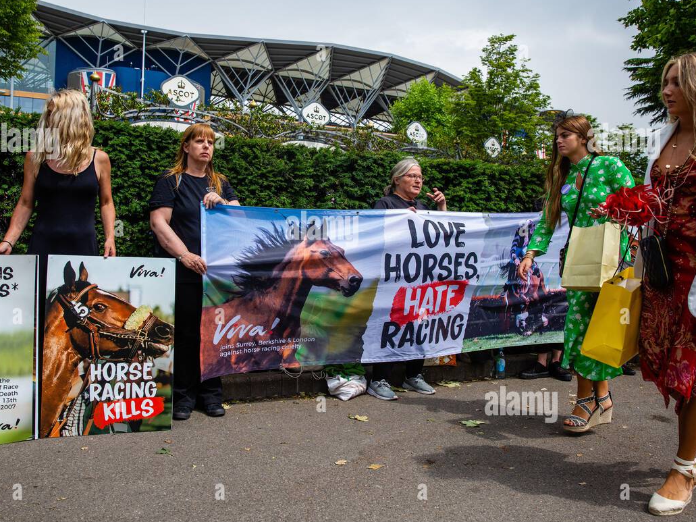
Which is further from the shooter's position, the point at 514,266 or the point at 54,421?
the point at 514,266

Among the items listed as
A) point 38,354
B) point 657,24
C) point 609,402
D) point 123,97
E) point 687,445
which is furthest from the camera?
point 657,24

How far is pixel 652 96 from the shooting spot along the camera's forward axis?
2260 centimetres

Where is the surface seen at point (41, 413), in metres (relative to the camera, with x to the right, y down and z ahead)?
(-1.90, 0.95, 3.77)

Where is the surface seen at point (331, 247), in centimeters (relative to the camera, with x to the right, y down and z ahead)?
(-14, -11, 528)

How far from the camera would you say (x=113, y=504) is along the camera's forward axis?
2.92 metres

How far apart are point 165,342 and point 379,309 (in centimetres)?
201

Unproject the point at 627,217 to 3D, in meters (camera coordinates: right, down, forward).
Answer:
(1.49, -0.23, 3.38)

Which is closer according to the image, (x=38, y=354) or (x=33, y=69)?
(x=38, y=354)

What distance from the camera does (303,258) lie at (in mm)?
5149

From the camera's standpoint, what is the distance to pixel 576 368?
4.23m

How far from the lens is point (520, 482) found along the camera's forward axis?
3476 millimetres

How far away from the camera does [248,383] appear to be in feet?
16.7

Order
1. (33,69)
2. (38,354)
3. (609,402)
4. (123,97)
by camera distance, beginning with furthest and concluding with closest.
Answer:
(33,69), (123,97), (609,402), (38,354)

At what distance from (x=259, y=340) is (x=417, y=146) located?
520 inches

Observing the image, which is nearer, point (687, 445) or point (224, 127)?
point (687, 445)

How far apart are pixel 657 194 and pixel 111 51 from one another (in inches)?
2730

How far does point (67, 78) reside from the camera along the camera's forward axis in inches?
2259

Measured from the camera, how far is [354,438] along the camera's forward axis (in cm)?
418

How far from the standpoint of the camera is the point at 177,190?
4.62m

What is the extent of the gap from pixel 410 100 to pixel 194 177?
64.6 metres

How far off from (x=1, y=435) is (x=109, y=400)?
64 centimetres

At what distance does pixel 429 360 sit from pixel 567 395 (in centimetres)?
129
